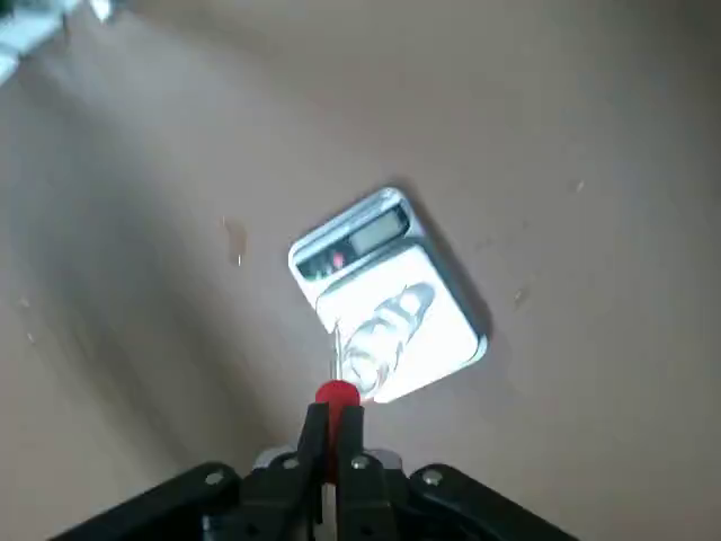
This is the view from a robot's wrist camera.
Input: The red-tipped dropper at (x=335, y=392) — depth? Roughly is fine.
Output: 158 mm.
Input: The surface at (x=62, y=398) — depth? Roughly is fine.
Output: 647 mm.
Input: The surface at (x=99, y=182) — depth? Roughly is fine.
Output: 545 mm.
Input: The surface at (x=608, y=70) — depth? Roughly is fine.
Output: 391 mm.
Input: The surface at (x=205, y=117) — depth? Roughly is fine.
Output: 493 mm.
